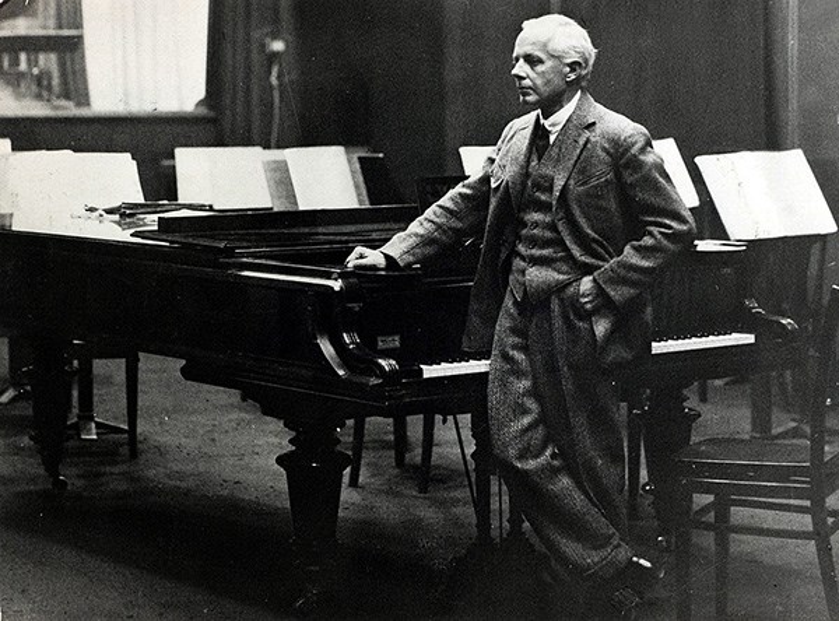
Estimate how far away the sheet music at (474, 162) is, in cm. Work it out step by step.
Endpoints: (458, 149), (494, 149)
True span ≈ 13.0 cm
Apparent span = 494 - 458 = 36 px
Focal length ≈ 1440 px
Distance = focal length × true span / apparent span = 1440 × 13.0 / 36 = 520.0 cm
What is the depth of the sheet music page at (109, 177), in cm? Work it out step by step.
Endpoints: (80, 180), (140, 180)
True span ≈ 22.4 cm
Apparent span = 140 - 80 = 60 px
Distance = focal length × true span / apparent span = 1440 × 22.4 / 60 = 537.6 cm
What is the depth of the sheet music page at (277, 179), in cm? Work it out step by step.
Endpoints: (271, 149), (286, 210)
True span ≈ 23.8 cm
Apparent span = √((286 - 271)² + (210 - 149)²) = 63 px
Distance = focal length × true span / apparent span = 1440 × 23.8 / 63 = 544.0 cm
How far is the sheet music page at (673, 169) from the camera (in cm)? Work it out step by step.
Endpoints: (660, 139), (697, 207)
True span ≈ 27.0 cm
Apparent span = √((697 - 660)² + (207 - 139)²) = 77 px
Distance = focal length × true span / apparent span = 1440 × 27.0 / 77 = 504.9 cm
